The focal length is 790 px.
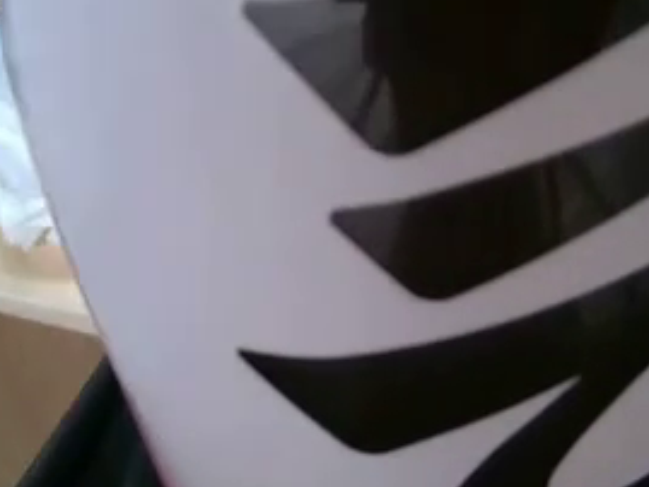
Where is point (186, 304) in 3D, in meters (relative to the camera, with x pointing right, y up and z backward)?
(-0.011, -0.005, -0.062)

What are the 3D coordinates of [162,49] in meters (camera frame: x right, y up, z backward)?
(-0.010, 0.012, -0.052)

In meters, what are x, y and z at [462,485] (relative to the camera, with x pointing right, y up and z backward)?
(0.012, -0.021, -0.065)

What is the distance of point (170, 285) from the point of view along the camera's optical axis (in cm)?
6.2

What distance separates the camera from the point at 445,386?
0.197 feet

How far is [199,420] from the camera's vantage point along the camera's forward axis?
6.9 centimetres

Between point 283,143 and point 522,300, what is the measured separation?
20mm

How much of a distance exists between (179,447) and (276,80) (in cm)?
3.9

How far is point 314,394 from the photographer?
0.062m

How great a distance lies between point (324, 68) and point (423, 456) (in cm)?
3.3

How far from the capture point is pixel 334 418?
6.3cm

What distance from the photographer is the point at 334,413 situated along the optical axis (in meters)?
0.062

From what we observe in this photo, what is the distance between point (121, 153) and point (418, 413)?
3.0 cm

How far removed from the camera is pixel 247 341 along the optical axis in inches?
2.41

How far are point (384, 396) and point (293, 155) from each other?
2.1 cm

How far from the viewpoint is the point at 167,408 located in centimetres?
7.1

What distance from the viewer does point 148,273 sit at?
0.062 meters
